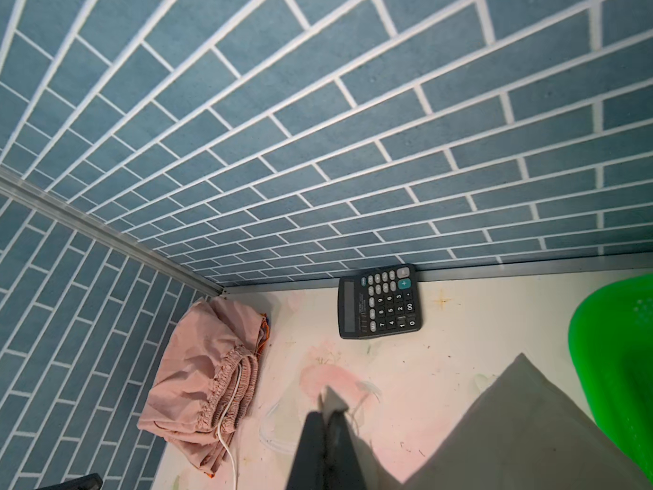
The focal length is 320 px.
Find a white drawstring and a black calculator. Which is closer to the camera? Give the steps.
White drawstring: pixel (239, 362), depth ≈ 67.3 cm
Black calculator: pixel (378, 295), depth ≈ 58.0 cm
Compare the depths: 58.0 < 67.3
Answer: black calculator
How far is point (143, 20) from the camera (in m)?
0.295
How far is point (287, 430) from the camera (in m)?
0.591
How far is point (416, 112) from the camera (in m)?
0.314
